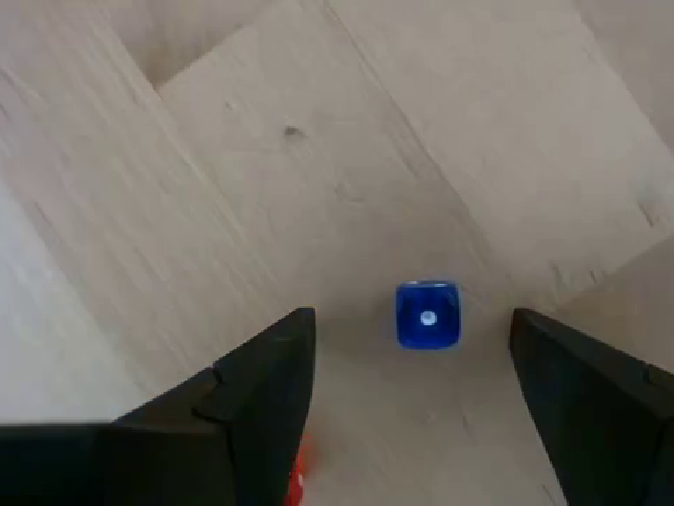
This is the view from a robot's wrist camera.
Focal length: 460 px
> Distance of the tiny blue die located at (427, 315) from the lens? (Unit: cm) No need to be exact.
10 cm.
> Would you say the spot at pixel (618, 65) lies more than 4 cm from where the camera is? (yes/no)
Yes.
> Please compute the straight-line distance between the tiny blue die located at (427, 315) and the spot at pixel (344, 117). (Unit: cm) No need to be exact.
5 cm.
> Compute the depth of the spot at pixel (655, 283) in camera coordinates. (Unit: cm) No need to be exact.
10 cm.
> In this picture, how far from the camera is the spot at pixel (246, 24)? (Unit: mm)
110 mm.
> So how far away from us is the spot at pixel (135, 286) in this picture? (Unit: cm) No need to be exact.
12 cm.
